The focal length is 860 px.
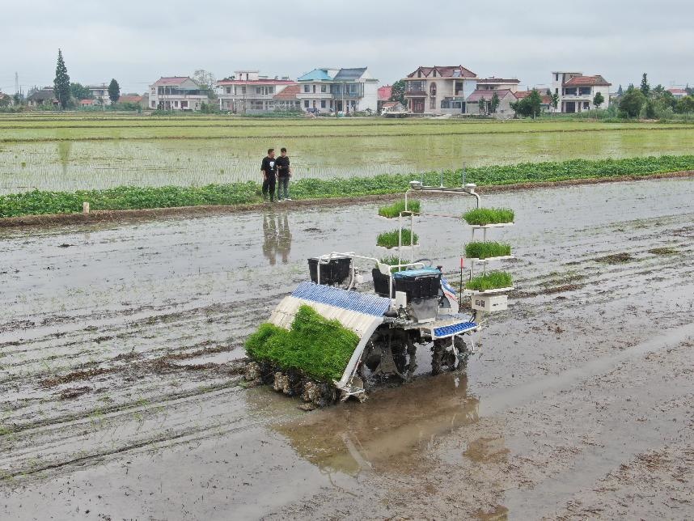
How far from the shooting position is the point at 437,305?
415 inches

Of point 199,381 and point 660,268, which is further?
point 660,268

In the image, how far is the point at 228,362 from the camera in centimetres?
1115

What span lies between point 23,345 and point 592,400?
746 cm

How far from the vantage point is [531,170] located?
3353 cm

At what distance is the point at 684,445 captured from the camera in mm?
8961

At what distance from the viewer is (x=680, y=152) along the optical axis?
1876 inches

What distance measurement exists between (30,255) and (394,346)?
10492 millimetres

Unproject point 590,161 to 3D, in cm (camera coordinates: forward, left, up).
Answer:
(3775, -1071, 435)

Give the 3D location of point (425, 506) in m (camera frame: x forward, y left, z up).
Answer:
(7.53, -0.68, -2.16)

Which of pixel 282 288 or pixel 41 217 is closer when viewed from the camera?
pixel 282 288

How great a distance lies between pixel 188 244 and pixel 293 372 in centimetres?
982

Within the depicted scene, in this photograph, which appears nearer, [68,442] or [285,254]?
[68,442]

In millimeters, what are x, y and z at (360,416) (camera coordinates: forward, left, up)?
(9477, -147, -1716)

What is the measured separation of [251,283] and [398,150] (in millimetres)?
32737

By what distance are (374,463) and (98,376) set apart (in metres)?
3.94

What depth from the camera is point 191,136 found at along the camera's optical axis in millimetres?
53906

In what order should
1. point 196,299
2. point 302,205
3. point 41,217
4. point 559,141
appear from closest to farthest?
point 196,299 < point 41,217 < point 302,205 < point 559,141

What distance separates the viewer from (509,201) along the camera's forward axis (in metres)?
27.5

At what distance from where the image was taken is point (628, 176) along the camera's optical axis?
34656 mm

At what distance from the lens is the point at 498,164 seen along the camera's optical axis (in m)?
39.2

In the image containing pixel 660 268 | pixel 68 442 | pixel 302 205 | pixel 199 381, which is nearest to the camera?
pixel 68 442

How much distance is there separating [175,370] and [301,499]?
142 inches
